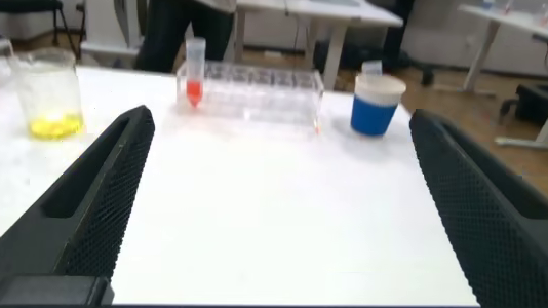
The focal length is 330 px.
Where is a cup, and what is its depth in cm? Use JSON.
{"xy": [379, 88], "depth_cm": 55.0}
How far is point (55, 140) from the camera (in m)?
0.468
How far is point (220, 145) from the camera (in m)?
0.496
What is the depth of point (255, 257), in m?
0.326
